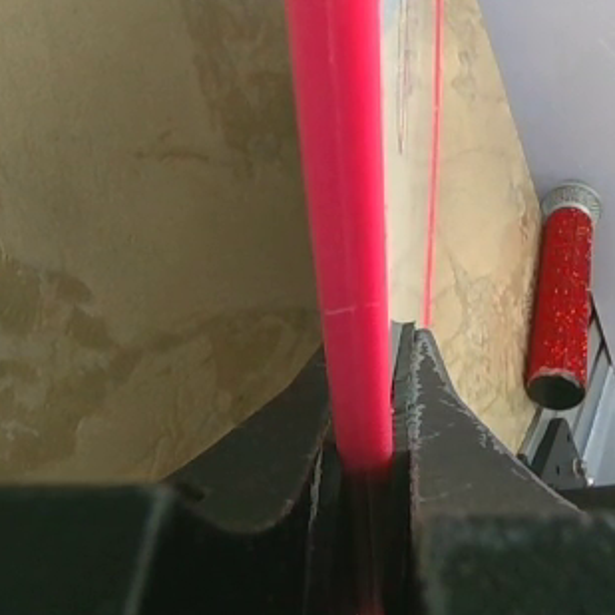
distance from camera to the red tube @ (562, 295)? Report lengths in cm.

57.1

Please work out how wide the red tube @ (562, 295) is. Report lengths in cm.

4.4

